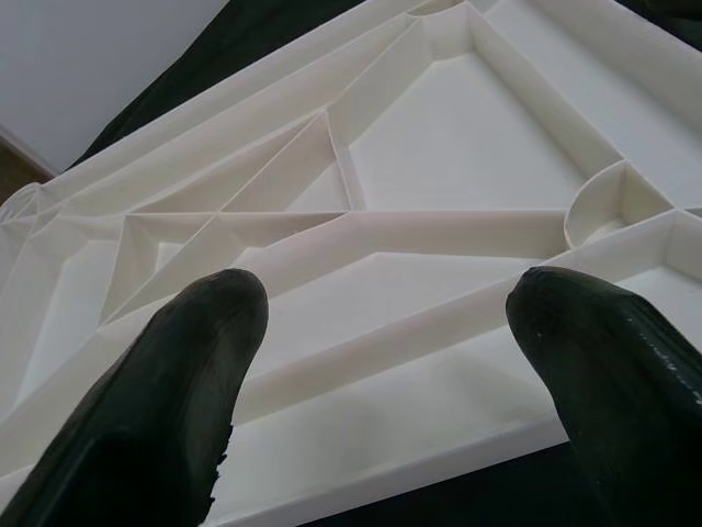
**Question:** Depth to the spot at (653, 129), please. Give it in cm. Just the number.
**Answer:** 21

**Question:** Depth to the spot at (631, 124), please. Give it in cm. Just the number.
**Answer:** 21

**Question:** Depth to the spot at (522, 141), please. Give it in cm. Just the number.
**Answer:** 24

